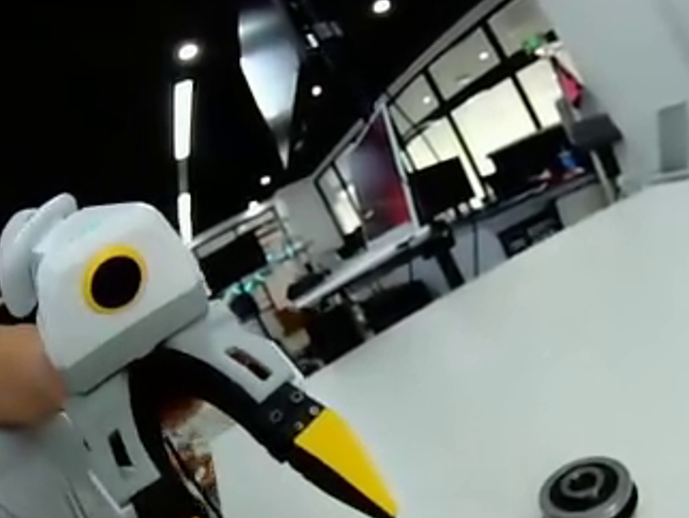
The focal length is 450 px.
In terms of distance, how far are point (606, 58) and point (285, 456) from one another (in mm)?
2583

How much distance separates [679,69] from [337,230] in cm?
397.6

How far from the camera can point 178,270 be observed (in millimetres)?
192

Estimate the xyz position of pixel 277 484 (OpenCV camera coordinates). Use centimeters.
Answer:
(-6.2, 18.5, 34.4)

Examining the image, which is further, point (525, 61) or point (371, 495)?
point (525, 61)

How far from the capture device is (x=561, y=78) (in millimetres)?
2202

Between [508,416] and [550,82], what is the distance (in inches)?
130.61

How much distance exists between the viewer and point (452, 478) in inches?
9.22

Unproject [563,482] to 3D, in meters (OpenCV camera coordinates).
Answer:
(0.092, 0.091, 0.157)

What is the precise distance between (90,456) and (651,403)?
286 millimetres

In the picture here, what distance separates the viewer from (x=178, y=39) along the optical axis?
7.922 feet

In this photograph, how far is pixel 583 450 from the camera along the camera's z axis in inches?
7.78

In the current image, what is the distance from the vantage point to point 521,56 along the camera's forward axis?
3.07 meters

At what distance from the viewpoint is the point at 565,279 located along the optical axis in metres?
0.52

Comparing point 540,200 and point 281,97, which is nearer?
point 281,97

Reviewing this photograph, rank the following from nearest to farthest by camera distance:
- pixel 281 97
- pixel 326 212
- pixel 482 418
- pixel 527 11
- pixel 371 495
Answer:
pixel 371 495
pixel 482 418
pixel 281 97
pixel 527 11
pixel 326 212

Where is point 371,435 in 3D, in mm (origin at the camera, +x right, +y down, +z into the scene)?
(20, 143, 349)

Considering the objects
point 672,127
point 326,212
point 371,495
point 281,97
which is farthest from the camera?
point 326,212

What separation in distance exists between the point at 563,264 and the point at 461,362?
288 millimetres

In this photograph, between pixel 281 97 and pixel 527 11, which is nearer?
pixel 281 97

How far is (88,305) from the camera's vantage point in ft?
0.54

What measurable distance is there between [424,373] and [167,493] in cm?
32.9

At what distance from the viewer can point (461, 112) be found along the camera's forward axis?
12.668ft
